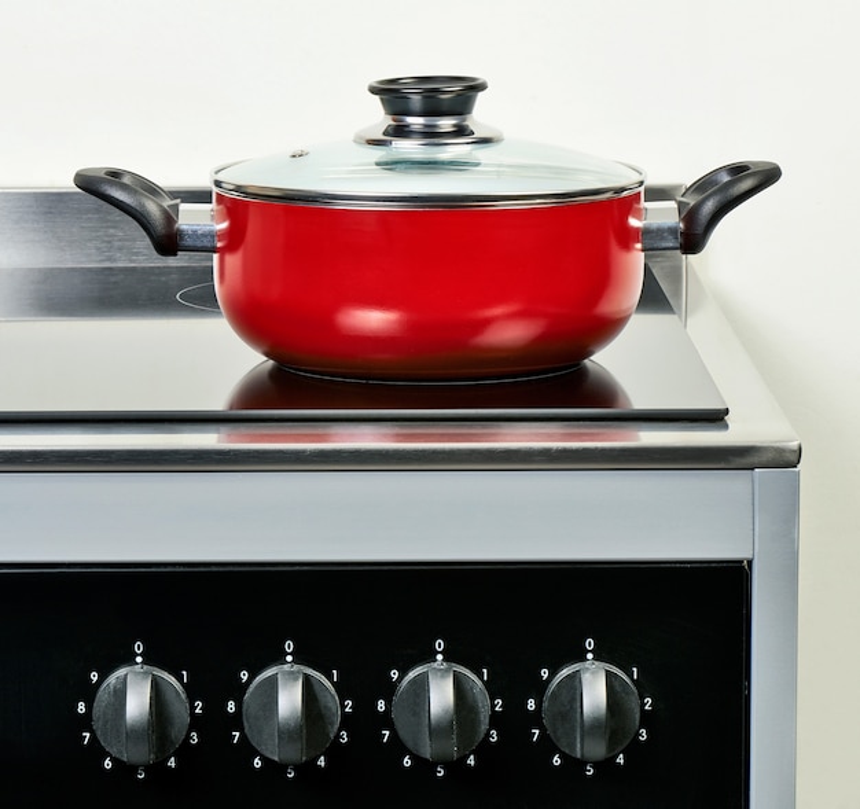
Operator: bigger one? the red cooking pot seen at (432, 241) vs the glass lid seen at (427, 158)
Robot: red cooking pot
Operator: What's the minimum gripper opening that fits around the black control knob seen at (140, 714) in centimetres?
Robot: 4.5
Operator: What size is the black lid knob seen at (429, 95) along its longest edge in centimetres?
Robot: 5.8
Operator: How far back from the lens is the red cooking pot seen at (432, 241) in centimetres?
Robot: 99.7
